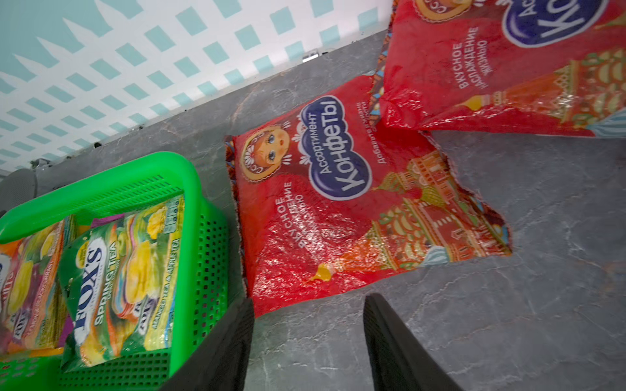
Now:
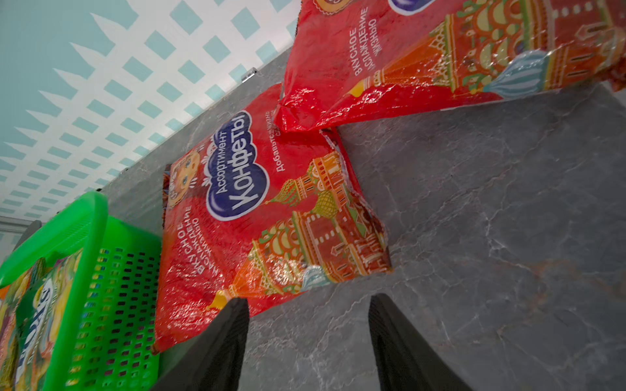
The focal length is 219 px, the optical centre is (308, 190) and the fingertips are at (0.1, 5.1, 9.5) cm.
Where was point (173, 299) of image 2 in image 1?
[274, 270]
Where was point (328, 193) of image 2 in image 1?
[432, 187]
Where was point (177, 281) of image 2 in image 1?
[278, 253]
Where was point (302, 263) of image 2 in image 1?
[427, 243]
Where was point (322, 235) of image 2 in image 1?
[439, 219]
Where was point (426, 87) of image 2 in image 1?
[540, 115]
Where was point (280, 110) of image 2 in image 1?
[386, 105]
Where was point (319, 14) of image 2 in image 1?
[418, 18]
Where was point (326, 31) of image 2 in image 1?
[426, 37]
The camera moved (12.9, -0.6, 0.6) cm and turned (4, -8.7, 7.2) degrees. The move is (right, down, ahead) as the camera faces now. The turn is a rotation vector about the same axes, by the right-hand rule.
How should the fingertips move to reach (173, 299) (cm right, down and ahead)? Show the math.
In image 1: (274, 270)
Lens distortion: small
Without the rotation = (274, 270) rotated by (-4, 8.7, -7.2) degrees = (318, 289)
Parallax in x = 318 - 173 = 145 px
Pixels from centre = 318 - 308 = 10 px
Depth = (focal length * move right - pixels from centre * move ahead) / parallax = (219 * 12.9 - 10 * 0.6) / 145 = (2825.1 - 6) / 145 = 2819.1 / 145 = 19.4 cm
Right of the camera: about -11.9 cm
Down from the camera: about 9.0 cm
Offset = (right, down, depth) - fingertips = (-11.9, 9.0, 19.4) - (0.1, 5.1, 9.5) = (-12.0, 3.9, 9.9) cm
Between the fingers? no
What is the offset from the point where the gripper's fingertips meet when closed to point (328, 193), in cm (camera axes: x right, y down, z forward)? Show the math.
In image 1: (432, 187)
Lens distortion: small
Without the rotation = (432, 187) rotated by (-4, 8.7, -7.2) degrees = (480, 183)
Parallax in x = 480 - 328 = 152 px
Pixels from centre = 480 - 308 = 172 px
Depth = (focal length * move right - pixels from centre * move ahead) / parallax = (219 * 12.9 - 172 * 0.6) / 152 = (2825.1 - 103.2) / 152 = 2721.9 / 152 = 17.9 cm
Right of the camera = (x - centre x) * depth / focal length = (328 - 308) * 17.9 / 219 = 1.6 cm
Down from the camera = (y - centre y) * depth / focal length = (193 - 190) * 17.9 / 219 = 0.2 cm
Offset = (right, down, depth) - fingertips = (1.6, 0.2, 17.9) - (0.1, 5.1, 9.5) = (1.5, -4.9, 8.4) cm
Between the fingers? no
